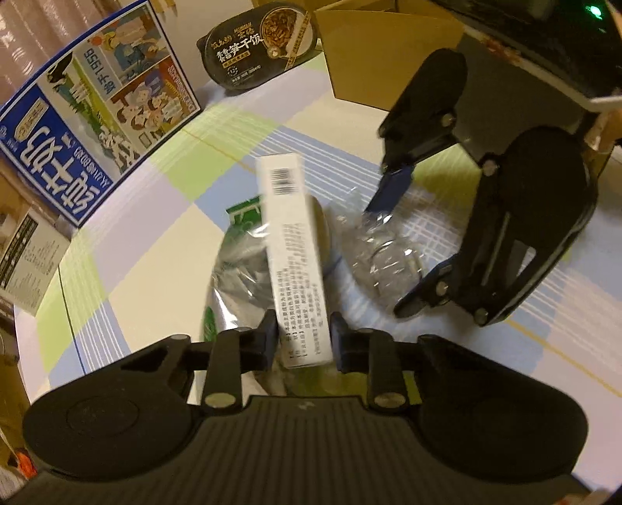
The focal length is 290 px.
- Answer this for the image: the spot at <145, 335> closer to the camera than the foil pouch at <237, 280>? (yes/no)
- no
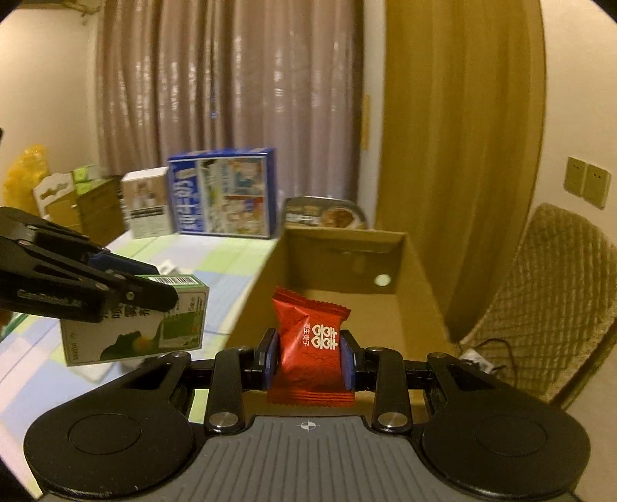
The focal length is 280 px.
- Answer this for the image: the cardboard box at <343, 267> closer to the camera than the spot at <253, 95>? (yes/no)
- yes
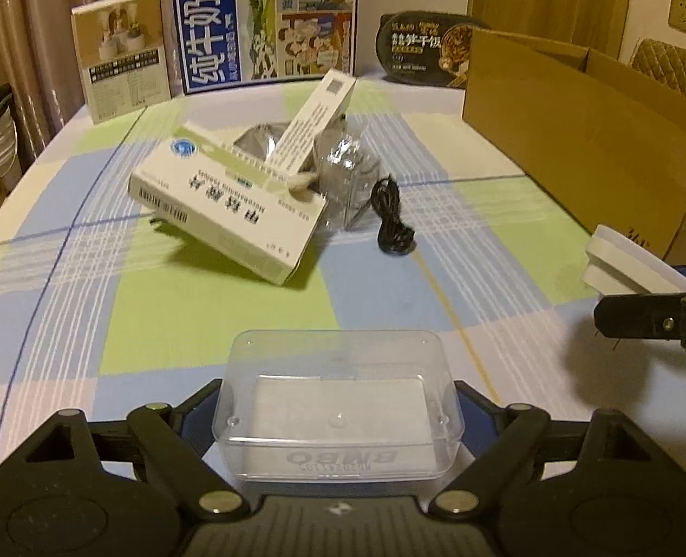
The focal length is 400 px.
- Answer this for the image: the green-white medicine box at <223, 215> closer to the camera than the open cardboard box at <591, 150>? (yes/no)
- yes
